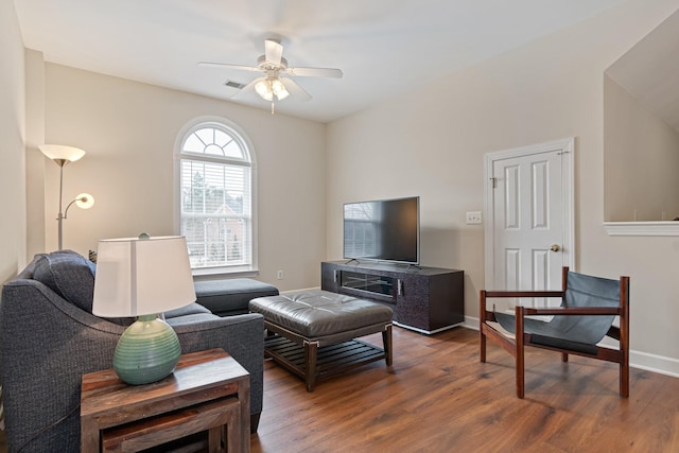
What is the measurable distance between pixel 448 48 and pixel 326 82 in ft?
4.51

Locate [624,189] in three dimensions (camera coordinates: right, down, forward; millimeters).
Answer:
(2412, -314, 2986)

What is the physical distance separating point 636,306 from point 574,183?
104 cm

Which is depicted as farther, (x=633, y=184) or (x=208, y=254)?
(x=208, y=254)

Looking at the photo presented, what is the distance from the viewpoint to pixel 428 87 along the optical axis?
412 cm

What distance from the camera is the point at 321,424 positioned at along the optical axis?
6.24ft

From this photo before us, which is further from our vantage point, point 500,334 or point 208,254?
point 208,254

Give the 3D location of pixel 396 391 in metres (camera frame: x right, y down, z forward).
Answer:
(0.37, 1.07, 2.27)

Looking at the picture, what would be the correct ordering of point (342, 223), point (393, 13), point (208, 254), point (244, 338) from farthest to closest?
point (342, 223) > point (208, 254) > point (393, 13) > point (244, 338)

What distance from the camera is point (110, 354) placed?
147 cm

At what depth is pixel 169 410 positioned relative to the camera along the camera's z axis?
4.14ft

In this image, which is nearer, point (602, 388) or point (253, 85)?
point (602, 388)

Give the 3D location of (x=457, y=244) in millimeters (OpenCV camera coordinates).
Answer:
(1284, 196, 3830)

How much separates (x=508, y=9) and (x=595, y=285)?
2156 millimetres

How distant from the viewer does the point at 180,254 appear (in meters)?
1.35

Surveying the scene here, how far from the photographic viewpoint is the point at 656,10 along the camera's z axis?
8.29 ft

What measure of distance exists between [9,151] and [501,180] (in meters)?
3.91

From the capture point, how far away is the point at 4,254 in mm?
2127

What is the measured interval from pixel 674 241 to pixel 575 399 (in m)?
1.35

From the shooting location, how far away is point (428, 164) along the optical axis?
4.12 meters

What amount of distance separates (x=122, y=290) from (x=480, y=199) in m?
3.29

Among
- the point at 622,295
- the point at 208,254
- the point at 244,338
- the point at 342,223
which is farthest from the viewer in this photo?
the point at 342,223

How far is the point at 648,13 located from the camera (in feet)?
8.39
